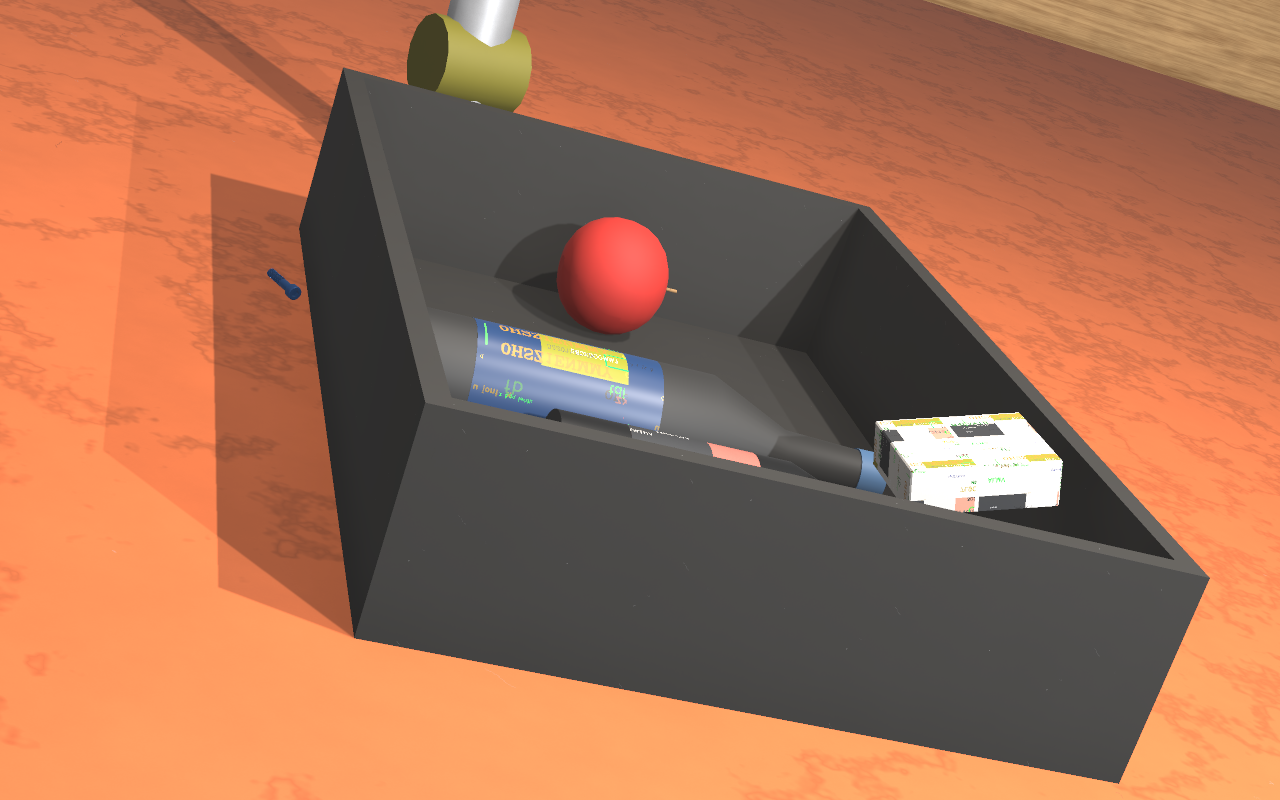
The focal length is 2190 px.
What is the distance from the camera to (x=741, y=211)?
1585mm

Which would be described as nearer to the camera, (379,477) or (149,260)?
(379,477)

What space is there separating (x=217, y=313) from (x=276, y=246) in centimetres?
16.4

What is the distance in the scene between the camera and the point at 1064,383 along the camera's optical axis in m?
1.800

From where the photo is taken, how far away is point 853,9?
353.2 centimetres

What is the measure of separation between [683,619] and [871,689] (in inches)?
4.14

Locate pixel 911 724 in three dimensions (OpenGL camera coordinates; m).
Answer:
(0.133, -0.159, -1.074)

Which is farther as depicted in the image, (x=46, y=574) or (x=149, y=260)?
(x=149, y=260)

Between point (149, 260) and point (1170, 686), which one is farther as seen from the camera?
point (149, 260)

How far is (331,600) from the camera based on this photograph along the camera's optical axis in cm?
102.8

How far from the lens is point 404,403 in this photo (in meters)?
1.009

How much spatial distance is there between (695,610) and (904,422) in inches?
9.01

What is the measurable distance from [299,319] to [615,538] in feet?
1.419

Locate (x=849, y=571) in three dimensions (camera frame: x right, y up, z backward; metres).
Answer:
(0.099, -0.081, -1.034)

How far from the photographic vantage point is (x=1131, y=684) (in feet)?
3.575

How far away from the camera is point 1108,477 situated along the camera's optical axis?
1.176 m

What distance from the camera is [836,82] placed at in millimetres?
2825
